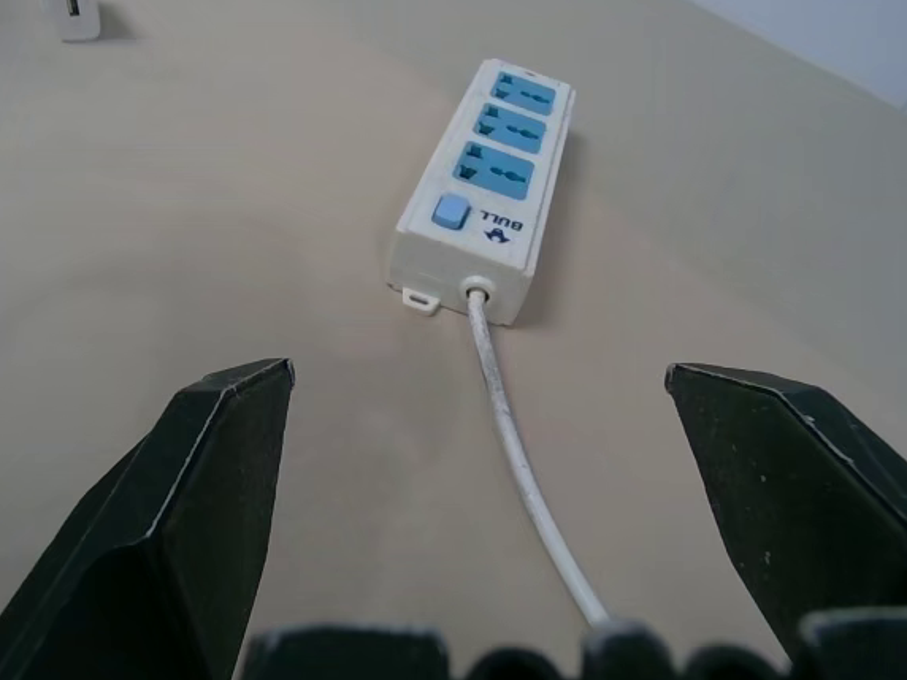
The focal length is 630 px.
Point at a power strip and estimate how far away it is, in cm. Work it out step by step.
Position in the image: (474, 217)
Opposite edges: (422, 177), (549, 207)
Size in pixels = √((549 − 422)² + (207 − 177)²) = 130 px
True size ≈ 5.8 cm
Depth = focal length × true size / size in pixels = 630 × 5.8 / 130 = 28.1 cm
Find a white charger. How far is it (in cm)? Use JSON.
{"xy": [68, 0], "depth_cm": 31.5}
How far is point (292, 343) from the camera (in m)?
0.239
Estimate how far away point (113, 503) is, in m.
0.060
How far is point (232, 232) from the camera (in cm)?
27.1
